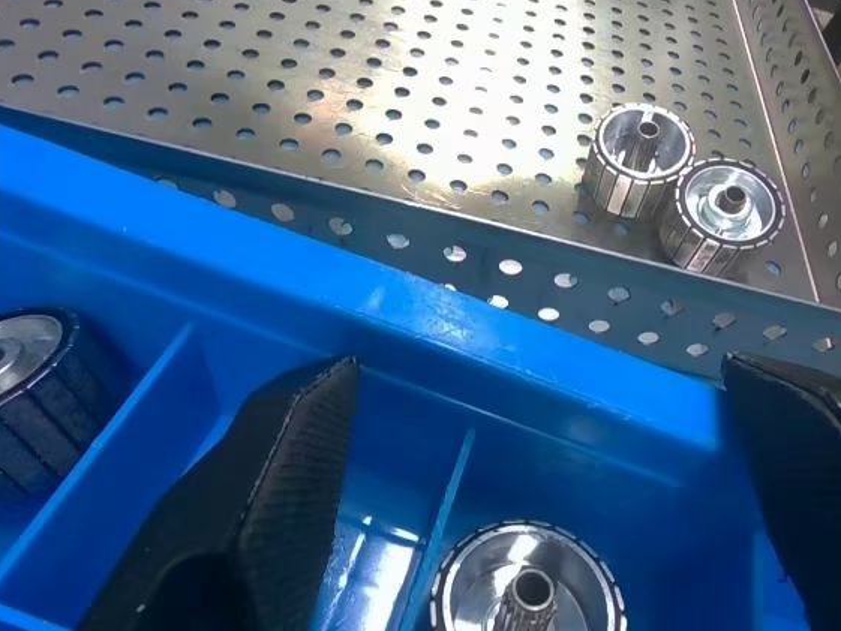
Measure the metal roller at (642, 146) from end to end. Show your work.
Real size: about 4.4 cm
Endpoints: (610, 212), (662, 107)
Size in pixels = sqrt((662 - 610)^2 + (212 - 107)^2) = 117 px
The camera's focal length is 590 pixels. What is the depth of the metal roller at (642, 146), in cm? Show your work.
Depth = focal length * real size / size in pixels = 590 * 4.4 / 117 = 22.2 cm
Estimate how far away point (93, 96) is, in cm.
21.3
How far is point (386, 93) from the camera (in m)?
0.247
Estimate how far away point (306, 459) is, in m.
0.078
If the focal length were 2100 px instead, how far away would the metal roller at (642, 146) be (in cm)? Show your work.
Depth = focal length * real size / size in pixels = 2100 * 4.4 / 117 = 79.0 cm
